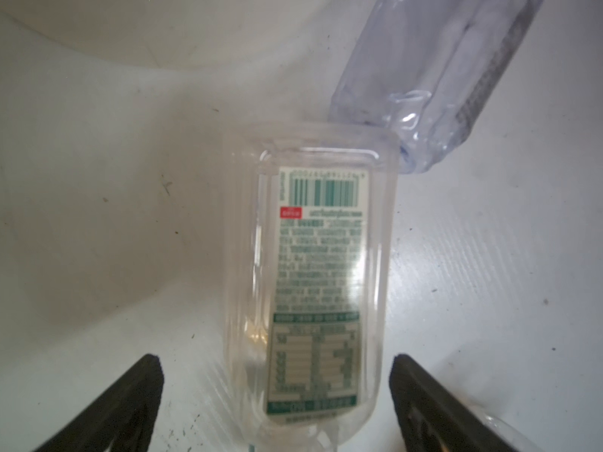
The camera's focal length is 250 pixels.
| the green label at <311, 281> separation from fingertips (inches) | 1.7 |
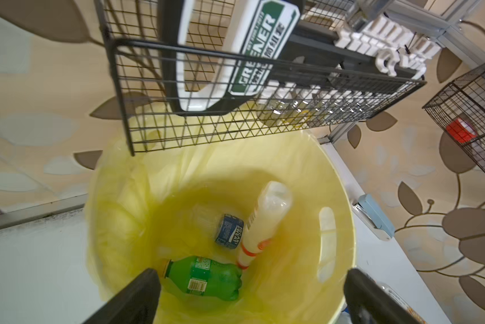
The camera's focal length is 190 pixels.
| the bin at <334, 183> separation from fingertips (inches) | 7.5 |
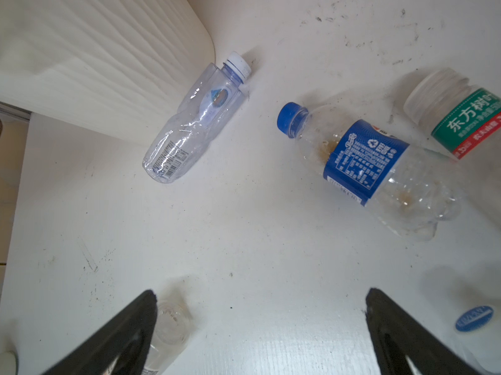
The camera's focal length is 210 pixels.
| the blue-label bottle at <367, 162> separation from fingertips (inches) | 4.8 |
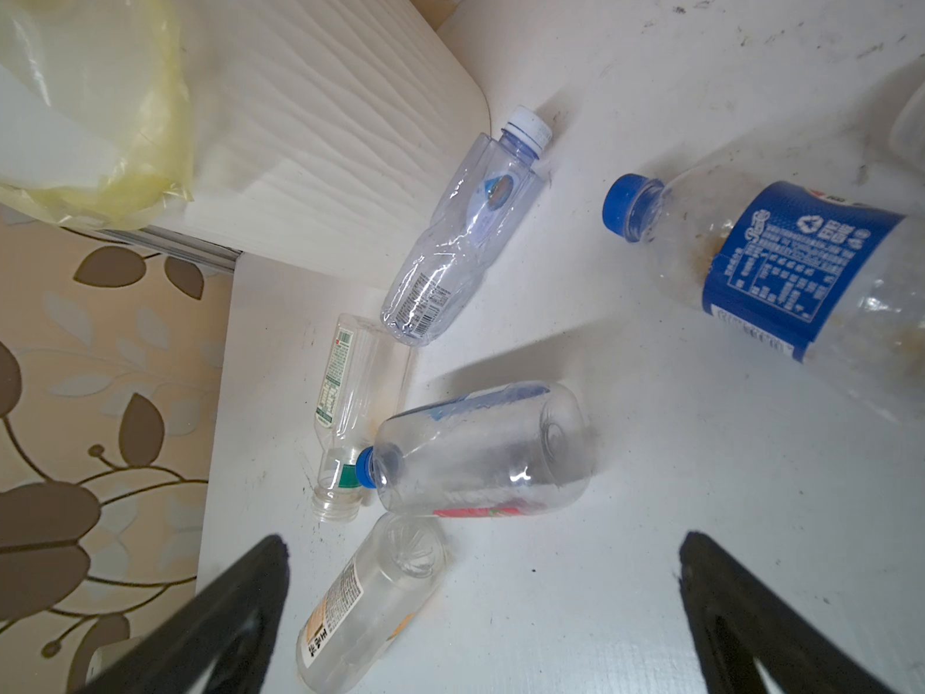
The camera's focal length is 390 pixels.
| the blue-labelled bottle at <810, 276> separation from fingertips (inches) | 5.4 |
